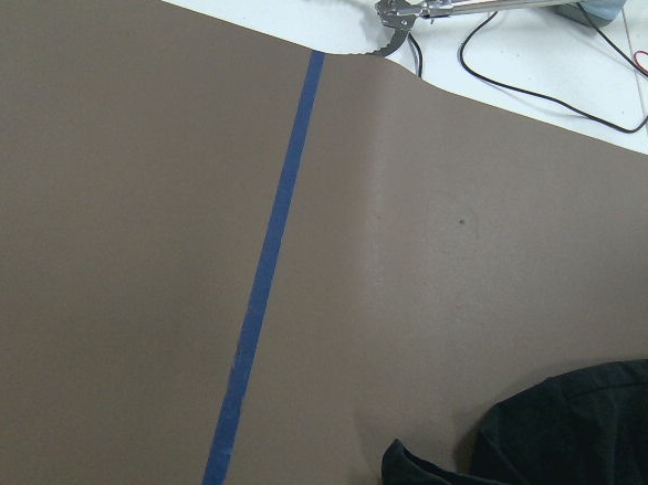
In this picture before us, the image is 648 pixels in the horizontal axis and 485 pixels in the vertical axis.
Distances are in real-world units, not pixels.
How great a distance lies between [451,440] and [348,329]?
0.081 meters

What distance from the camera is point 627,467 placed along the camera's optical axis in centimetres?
29.3

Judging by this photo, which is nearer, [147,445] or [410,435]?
[147,445]

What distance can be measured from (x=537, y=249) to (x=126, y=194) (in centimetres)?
26.8

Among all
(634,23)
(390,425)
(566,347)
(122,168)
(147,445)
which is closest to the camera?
(147,445)

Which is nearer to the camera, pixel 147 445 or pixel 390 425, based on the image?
pixel 147 445

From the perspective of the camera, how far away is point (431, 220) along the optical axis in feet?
1.119

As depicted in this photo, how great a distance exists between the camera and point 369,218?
33.0cm

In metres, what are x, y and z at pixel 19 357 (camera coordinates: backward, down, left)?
(-0.245, 0.055, 0.146)

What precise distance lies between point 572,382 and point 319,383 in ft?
0.504

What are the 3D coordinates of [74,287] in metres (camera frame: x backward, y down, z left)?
(-0.266, 0.024, 0.129)

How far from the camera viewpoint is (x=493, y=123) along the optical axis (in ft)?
1.303

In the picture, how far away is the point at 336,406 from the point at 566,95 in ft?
1.652

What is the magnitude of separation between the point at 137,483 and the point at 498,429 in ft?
0.618

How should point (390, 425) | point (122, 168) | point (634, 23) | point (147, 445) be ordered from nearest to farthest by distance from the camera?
1. point (147, 445)
2. point (390, 425)
3. point (122, 168)
4. point (634, 23)

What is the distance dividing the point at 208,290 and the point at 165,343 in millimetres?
36

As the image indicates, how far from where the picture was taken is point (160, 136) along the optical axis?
31.9cm

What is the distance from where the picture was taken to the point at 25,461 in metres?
0.227

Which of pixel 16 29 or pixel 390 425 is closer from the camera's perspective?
pixel 390 425

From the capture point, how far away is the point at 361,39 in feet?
1.834

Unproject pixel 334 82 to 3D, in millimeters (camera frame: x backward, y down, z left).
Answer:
(-375, -117, -8)

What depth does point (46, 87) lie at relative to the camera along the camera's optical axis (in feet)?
1.037

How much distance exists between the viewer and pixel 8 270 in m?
0.262
